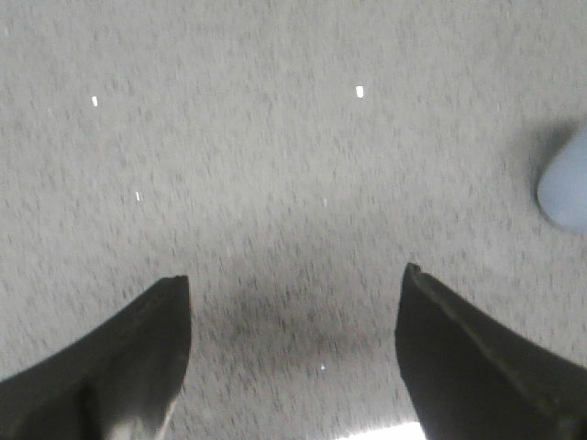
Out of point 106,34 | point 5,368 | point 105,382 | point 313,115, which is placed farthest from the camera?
point 106,34

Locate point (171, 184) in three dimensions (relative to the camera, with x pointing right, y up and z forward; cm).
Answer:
(-9.2, 1.1, 33.7)

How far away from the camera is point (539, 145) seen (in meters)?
0.355

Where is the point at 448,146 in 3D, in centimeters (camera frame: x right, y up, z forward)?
(12.0, 4.2, 35.4)

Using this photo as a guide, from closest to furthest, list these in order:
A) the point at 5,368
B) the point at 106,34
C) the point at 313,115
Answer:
the point at 5,368 → the point at 313,115 → the point at 106,34

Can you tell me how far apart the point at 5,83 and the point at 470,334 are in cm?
40.6

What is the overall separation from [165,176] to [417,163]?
193 mm

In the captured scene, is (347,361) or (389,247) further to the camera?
(389,247)

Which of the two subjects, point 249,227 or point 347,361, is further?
point 249,227

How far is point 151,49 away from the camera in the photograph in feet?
1.251

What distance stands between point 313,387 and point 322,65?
250 mm

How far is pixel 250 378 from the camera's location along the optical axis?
11.44 inches

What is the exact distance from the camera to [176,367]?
104mm

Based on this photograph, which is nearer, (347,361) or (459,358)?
(459,358)

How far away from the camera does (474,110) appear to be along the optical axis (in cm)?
36.6

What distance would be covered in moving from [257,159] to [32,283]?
0.584 ft

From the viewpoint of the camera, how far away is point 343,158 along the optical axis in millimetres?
348

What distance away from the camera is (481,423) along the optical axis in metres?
0.078

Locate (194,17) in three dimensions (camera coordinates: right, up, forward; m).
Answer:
(-0.087, 0.158, 0.394)

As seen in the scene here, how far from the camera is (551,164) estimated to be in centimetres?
31.5

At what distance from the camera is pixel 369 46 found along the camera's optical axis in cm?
38.7

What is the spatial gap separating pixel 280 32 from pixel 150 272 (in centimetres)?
22.7

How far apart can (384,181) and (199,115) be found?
15.5cm
